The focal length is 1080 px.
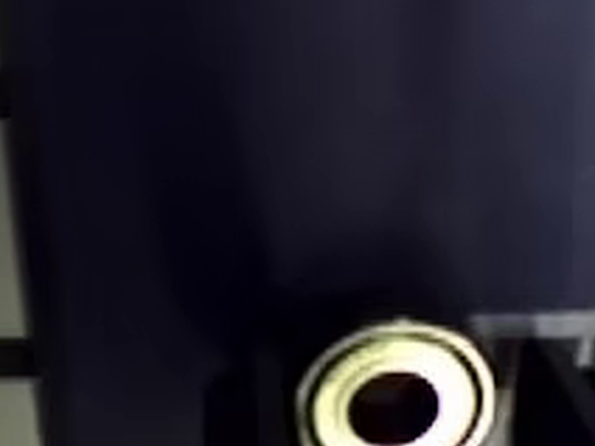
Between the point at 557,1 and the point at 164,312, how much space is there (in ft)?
0.267

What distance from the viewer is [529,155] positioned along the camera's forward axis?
17.1cm

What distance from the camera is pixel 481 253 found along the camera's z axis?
0.583 ft

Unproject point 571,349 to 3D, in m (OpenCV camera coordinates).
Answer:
(0.049, 0.022, 0.186)

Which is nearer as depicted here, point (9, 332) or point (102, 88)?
point (102, 88)

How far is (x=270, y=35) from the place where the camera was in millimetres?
160

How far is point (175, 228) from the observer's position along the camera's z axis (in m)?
0.173

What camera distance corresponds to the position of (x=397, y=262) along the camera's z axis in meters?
0.177

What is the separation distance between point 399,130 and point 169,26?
0.128 feet

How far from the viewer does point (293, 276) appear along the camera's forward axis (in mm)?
177

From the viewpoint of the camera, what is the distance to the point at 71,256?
0.571 feet

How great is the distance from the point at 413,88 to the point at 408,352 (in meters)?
0.043

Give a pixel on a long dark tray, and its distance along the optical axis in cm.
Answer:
(439, 18), 16.1 cm

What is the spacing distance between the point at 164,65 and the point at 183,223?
0.026 meters

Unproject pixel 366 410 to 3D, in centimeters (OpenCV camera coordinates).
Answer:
(1.2, 3.2, 18.2)

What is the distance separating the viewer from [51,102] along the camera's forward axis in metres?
0.163

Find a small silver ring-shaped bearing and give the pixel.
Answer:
(397,405)

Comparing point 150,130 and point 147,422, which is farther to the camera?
point 147,422
